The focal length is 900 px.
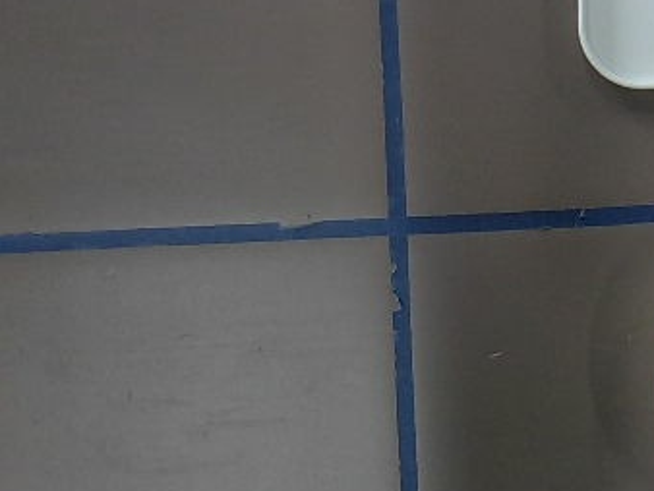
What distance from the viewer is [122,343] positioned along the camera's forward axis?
508 millimetres

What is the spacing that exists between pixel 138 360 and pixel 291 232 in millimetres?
110

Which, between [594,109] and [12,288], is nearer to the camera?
[594,109]

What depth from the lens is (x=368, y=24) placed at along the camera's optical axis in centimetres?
48.7

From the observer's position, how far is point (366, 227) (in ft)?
1.616

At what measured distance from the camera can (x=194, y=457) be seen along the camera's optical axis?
1.665 feet

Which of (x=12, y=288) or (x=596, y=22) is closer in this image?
(x=596, y=22)

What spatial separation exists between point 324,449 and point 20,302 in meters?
0.184

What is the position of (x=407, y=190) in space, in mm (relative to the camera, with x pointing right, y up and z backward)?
(44, 30, -489)

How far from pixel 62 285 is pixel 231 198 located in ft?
0.339

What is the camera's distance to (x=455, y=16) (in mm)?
482

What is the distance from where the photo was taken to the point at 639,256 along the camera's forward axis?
479mm

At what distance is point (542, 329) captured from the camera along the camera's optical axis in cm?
48.6

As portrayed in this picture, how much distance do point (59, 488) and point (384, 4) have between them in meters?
0.320

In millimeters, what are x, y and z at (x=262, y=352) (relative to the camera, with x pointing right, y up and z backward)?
(-35, -60, -501)

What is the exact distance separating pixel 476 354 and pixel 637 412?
97mm

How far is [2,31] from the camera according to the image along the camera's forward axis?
1.656 ft

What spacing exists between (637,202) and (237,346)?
0.234m

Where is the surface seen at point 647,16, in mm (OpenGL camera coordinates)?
(171, 123, -471)

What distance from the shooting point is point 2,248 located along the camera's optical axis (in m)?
0.511
